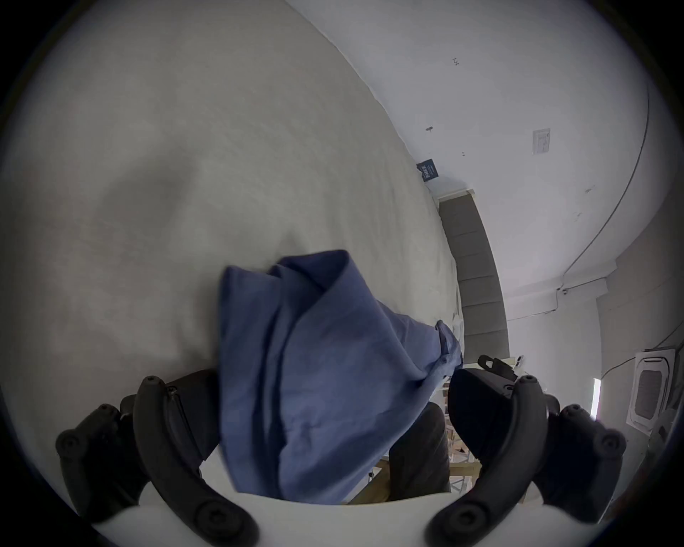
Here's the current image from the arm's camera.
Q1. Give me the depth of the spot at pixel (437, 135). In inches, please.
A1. 38.1 inches.

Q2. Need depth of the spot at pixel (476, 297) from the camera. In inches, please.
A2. 37.7 inches.

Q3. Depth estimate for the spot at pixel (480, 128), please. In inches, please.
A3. 31.9 inches.

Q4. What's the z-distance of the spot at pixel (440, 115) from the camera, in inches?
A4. 32.3 inches.

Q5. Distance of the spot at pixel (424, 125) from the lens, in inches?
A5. 36.2 inches.

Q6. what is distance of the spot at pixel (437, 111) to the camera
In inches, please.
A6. 31.5 inches.

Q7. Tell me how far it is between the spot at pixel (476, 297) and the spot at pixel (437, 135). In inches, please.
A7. 39.2 inches.

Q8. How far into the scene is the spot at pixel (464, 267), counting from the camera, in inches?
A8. 40.5 inches.

